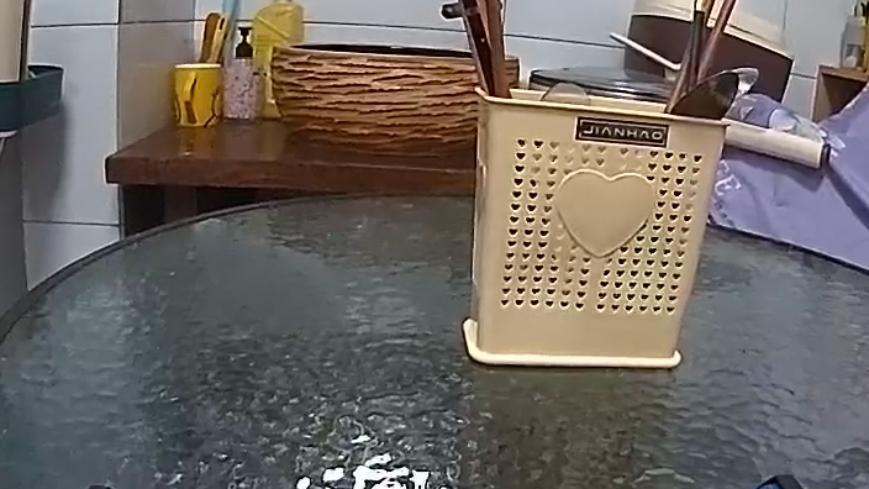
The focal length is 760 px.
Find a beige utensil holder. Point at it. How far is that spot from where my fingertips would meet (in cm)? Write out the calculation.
Where the fingertips would meet: at (443, 466), depth ≈ 13.1 cm
Beige utensil holder: at (593, 199), depth ≈ 41.4 cm
Ahead = object depth - fingertip depth = 41.4 - 13.1 = 28.3 cm
Right of the fingertips ≈ 8.3 cm
Down from the fingertips ≈ -7.3 cm
Total distance = √(ahead² + right² + down²) = √(28.3² + 8.3² + (-7.3)²) = 30.4 cm
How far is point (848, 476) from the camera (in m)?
0.342
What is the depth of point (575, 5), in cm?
138.4
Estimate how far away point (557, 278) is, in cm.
43.1
